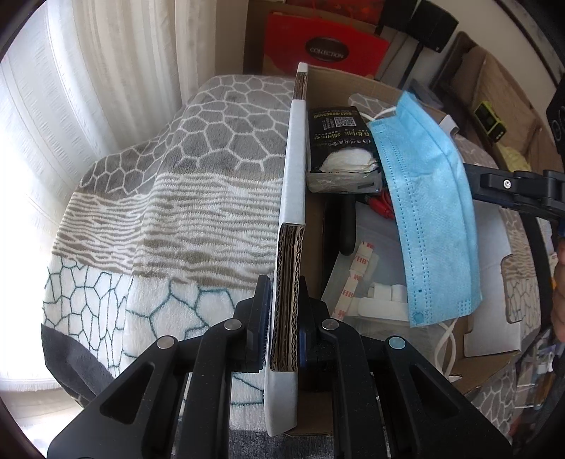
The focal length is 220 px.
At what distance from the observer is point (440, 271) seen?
0.100m

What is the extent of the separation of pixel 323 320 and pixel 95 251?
0.246 meters

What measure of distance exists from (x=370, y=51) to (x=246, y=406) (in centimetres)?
70.9

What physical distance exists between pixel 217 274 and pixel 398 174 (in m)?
0.132

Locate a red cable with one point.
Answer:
(383, 207)

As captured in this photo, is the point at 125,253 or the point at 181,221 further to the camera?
the point at 125,253

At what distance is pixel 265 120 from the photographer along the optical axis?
0.660 feet

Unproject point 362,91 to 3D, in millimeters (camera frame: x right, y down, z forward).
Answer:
(81, -137, 177)

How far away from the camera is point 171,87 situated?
0.259 m

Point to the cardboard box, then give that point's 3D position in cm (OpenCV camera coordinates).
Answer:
(357, 83), at (7.4, -14.1, 17.0)

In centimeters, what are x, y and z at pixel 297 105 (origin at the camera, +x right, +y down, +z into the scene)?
(1.0, -7.6, 12.0)

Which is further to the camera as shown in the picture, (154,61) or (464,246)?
(154,61)

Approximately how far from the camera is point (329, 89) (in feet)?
0.592

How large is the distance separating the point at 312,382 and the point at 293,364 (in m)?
0.052

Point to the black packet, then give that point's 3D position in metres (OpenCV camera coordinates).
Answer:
(339, 145), at (0.042, -0.059, 0.145)

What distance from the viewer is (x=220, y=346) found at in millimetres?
64

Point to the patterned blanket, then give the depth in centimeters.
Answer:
[170, 198], 15.2 centimeters

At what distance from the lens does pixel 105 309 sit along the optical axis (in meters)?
0.151

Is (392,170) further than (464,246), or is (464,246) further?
(392,170)

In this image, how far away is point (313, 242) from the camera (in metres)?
0.143

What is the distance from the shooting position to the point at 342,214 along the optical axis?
138 millimetres
